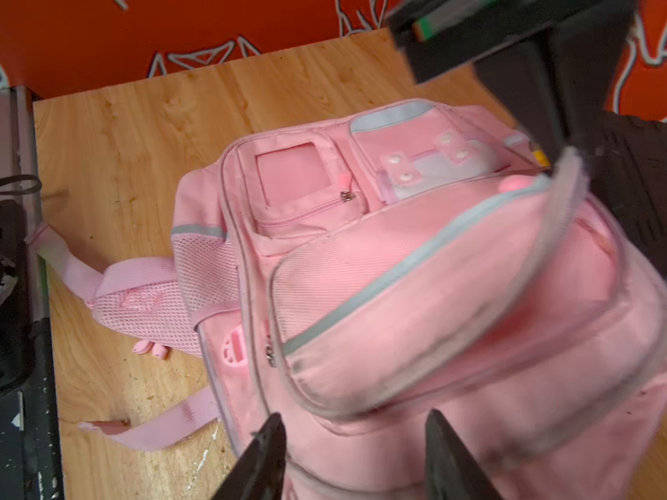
Question: Which way, right or left, should you tell someone standing in front of the camera and facing it to turn so the pink strap seen at (169, 427) is straight ahead?
Answer: right

Question: Suppose another picture is butted against this photo's right edge. Is the pink strap seen at (169, 427) nearer that shared border than the opposite edge?
Answer: no

